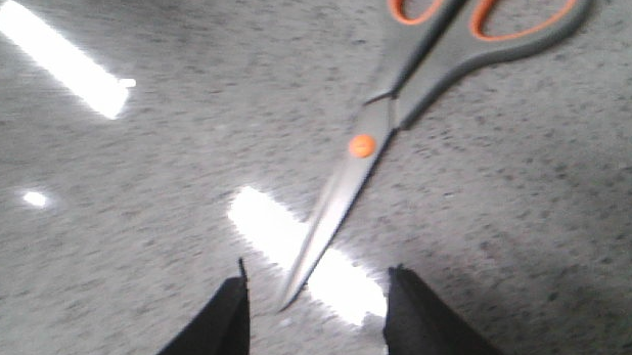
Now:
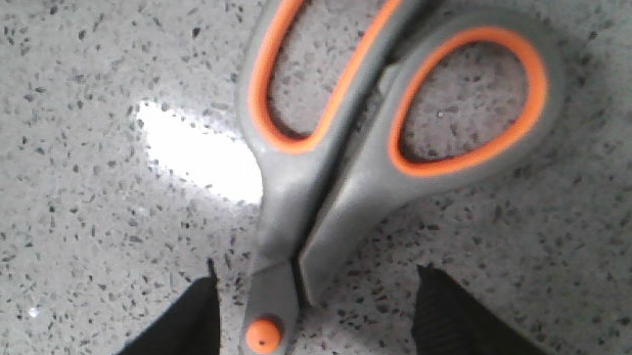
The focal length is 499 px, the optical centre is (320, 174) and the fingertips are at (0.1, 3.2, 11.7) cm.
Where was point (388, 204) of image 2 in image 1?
[463, 59]
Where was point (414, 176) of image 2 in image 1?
[484, 41]
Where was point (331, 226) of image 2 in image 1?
[423, 72]
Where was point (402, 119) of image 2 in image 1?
[482, 10]
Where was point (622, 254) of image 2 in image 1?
[630, 119]
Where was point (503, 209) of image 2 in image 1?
[545, 81]
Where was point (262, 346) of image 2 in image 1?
[359, 154]
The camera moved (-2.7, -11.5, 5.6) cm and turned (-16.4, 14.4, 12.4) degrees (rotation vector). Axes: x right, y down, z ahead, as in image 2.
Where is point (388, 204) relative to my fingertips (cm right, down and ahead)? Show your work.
Match in image 1: (463, 59)
Lens distortion: small
Corrected for the turn = (463, 59) rotated by (16.4, -14.4, -12.4) degrees = (297, -117)
Disparity in y = -117 - 204 = -321 px
Pixels from centre = -117 - 174 = -291 px
Depth = (focal length · move down - pixels from centre · move ahead) / disparity = (499 · (-11.5) - (-291) · 5.6) / (-321) = (-5738.5 - (-1629.6)) / (-321) = -4108.9 / (-321) = 12.8 cm
Right of the camera = (x - centre x) · depth / focal length = (388 - 320) · 12.8 / 499 = 1.7 cm
Down from the camera = (y - centre y) · depth / focal length = (204 - 174) · 12.8 / 499 = 0.8 cm
Offset = (right, down, depth) - fingertips = (1.7, 0.8, 12.8) - (0.1, 3.2, 11.7) = (1.6, -2.4, 1.1) cm
Between the fingers? no
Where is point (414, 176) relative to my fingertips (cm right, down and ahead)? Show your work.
Match in image 1: (484, 41)
Lens distortion: small
Corrected for the turn = (484, 41) rotated by (16.4, -14.4, -12.4) degrees = (315, -142)
Disparity in y = -142 - 176 = -318 px
Pixels from centre = -142 - 174 = -316 px
Depth = (focal length · move down - pixels from centre · move ahead) / disparity = (499 · (-11.5) - (-316) · 5.6) / (-318) = (-5738.5 - (-1769.6)) / (-318) = -3968.9 / (-318) = 12.5 cm
Right of the camera = (x - centre x) · depth / focal length = (414 - 320) · 12.5 / 499 = 2.4 cm
Down from the camera = (y - centre y) · depth / focal length = (176 - 174) · 12.5 / 499 = 0.1 cm
Offset = (right, down, depth) - fingertips = (2.4, 0.1, 12.5) - (0.1, 3.2, 11.7) = (2.3, -3.1, 0.8) cm
Between the fingers? no
